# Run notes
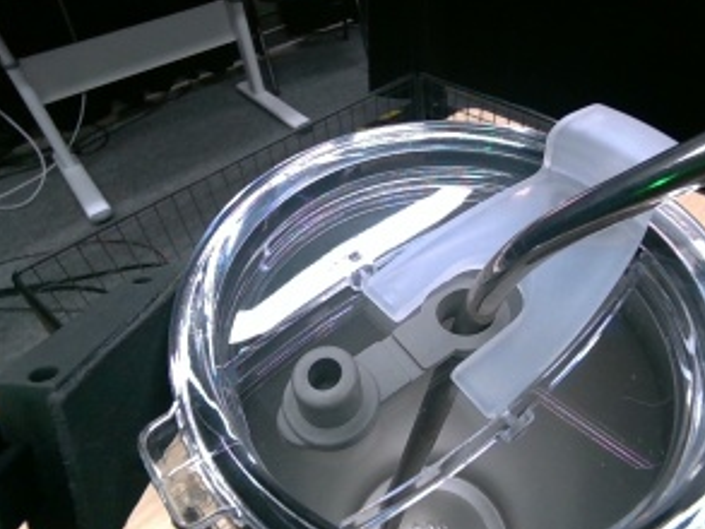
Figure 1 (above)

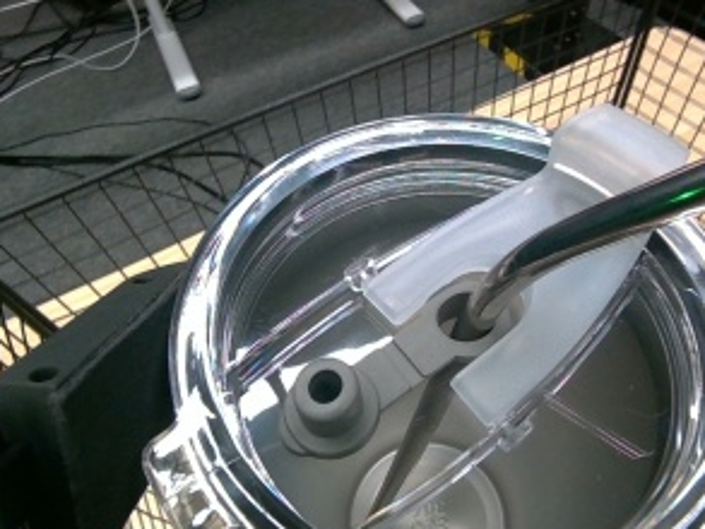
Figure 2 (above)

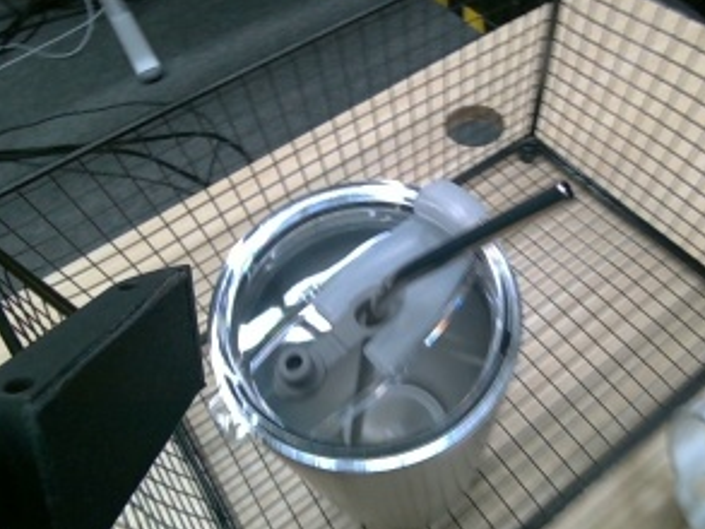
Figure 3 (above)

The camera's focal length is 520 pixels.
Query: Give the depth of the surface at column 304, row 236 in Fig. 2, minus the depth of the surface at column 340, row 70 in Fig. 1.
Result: -2.17 m
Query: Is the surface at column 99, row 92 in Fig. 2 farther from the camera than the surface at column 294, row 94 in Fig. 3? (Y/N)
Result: Y
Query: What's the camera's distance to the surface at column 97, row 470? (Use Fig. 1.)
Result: 0.07 m
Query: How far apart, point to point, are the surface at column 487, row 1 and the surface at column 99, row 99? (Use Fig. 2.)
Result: 1.26 m
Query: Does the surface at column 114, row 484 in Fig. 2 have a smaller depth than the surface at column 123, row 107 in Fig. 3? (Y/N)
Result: Y
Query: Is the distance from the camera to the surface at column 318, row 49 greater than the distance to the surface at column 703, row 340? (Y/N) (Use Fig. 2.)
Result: Y
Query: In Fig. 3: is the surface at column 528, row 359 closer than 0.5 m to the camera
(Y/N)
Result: Y
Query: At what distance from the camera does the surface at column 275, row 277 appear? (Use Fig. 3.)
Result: 0.16 m
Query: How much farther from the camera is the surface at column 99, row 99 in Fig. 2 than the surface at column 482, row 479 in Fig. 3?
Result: 1.34 m
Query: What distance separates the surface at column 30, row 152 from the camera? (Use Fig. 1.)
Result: 2.00 m
